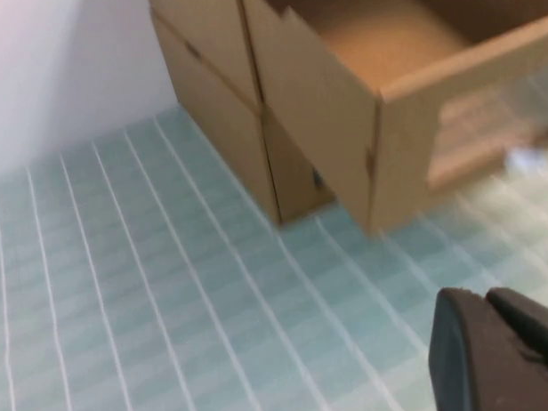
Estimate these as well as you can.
Operator: Report the depth value at pixel 173,342. Measure in mm. Format: JSON
Robot: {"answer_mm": 495}
Operator: Estimate the distance between the camera and the drawer at pixel 380,75. Measure in mm. Format: JSON
Robot: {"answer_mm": 536}
Operator: Between pixel 25,134 and the pale wall at pixel 42,75, how far is it? Measure in mm. Format: JSON
Robot: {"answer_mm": 86}
Operator: Which of pixel 315,68 and the pale wall at pixel 42,75 is at the front, depth-wise? Format: JSON
Robot: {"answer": "pixel 315,68"}
Operator: Compute the depth of pixel 424,112 in camera coordinates. Measure in mm. Format: JSON
Robot: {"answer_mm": 323}
Operator: depth of pixel 167,184
Measure in mm. Format: JSON
Robot: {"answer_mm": 684}
Operator: Where along the depth axis is pixel 58,314, counting from the camera? Measure in mm. Format: JSON
Robot: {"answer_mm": 548}
Operator: is the camera less than 400 mm away from pixel 534,196
Format: JSON
Robot: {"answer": false}
